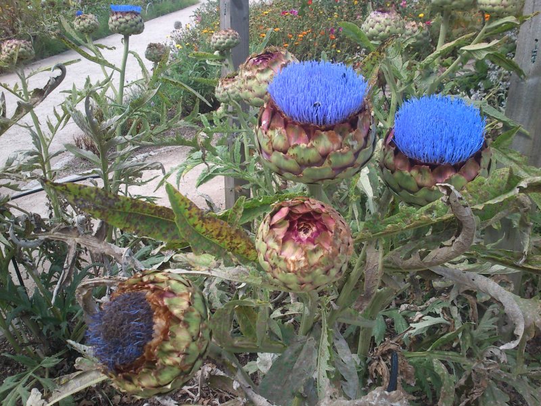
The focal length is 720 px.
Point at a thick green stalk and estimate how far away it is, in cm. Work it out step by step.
Pixel: (120, 108)
Opposite edges: (114, 192), (126, 35)
Apparent size = sqrt((126 - 114)^2 + (192 - 35)^2) = 157 px
Physical size ≈ 50.0 cm
Depth = focal length * physical size / apparent size = 720 * 50.0 / 157 = 229.3 cm
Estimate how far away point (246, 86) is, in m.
1.772
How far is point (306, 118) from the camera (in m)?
1.322
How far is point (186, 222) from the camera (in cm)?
121.1
